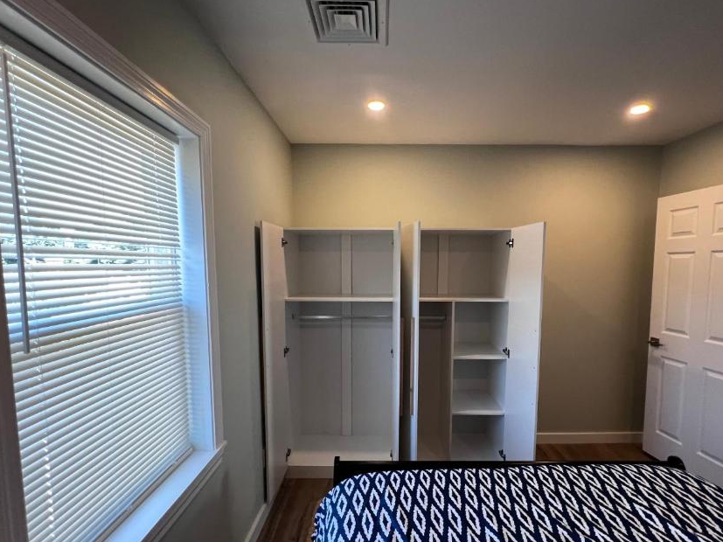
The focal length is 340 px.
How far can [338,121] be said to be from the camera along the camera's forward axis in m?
2.42

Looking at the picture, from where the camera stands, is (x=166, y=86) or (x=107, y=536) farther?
(x=166, y=86)

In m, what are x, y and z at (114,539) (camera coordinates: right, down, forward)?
(-0.75, 0.83, 1.01)

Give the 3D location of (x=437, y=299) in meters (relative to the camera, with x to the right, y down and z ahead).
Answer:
(0.55, 0.21, 2.34)

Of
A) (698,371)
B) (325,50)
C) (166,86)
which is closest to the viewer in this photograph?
(166,86)

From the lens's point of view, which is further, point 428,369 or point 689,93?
point 428,369

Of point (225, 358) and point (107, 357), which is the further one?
point (225, 358)

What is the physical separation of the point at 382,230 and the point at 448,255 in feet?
2.32

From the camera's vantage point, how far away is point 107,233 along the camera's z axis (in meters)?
1.11

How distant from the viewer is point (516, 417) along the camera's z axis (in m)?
2.19

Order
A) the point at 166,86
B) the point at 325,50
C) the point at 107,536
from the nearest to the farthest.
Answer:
the point at 107,536 < the point at 166,86 < the point at 325,50

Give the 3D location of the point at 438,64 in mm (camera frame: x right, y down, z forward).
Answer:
(384, -991, 1692)

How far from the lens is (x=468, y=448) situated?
2498mm

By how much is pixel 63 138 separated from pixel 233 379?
1.18 m

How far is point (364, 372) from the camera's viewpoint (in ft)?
9.11

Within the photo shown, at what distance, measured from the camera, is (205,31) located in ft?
5.05

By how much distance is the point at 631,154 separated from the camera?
8.91 feet

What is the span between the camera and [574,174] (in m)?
2.74

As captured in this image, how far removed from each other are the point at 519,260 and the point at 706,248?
4.12ft

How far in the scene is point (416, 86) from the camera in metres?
1.91

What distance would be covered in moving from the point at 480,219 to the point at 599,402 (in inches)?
75.2

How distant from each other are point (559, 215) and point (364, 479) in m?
2.55

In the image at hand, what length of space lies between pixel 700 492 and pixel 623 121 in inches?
87.3
